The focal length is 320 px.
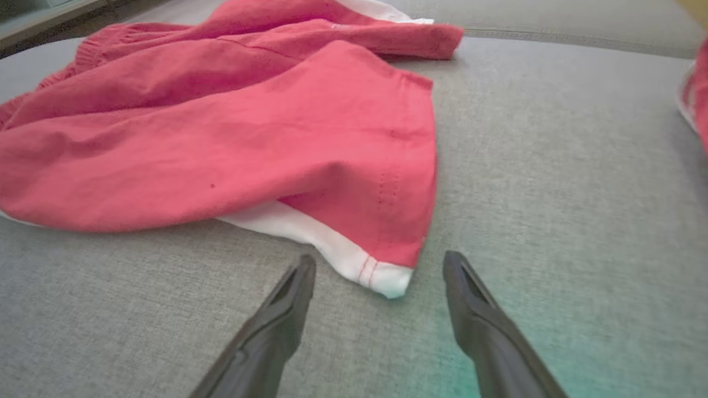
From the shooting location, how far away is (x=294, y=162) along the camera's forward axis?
0.138 meters

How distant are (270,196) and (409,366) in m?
0.085

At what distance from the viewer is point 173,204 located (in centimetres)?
14.2

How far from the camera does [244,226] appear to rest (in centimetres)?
14.3

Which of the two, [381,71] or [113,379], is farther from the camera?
[381,71]

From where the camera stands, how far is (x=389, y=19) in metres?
0.328

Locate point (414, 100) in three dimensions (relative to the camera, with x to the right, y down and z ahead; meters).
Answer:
(0.031, -0.050, 0.167)

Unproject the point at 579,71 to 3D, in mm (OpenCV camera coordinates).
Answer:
(168, -95, 236)

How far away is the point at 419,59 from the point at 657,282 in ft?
0.699

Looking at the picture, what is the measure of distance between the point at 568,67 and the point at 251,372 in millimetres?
292

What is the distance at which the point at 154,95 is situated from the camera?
0.669 ft

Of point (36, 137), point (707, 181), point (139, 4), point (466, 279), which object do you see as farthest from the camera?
point (139, 4)

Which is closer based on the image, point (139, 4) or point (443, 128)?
point (443, 128)

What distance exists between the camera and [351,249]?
0.125m

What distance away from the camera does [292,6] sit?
30.2 cm

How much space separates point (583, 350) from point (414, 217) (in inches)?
2.87

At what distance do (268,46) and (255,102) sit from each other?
5.9cm

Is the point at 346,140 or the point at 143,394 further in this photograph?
the point at 346,140

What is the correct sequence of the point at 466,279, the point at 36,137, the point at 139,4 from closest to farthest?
the point at 466,279 → the point at 36,137 → the point at 139,4

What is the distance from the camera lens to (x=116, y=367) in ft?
0.362

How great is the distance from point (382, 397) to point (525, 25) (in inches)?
20.83

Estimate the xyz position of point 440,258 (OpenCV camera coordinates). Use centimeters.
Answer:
(3.5, 2.4, 12.4)

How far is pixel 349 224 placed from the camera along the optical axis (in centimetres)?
12.9
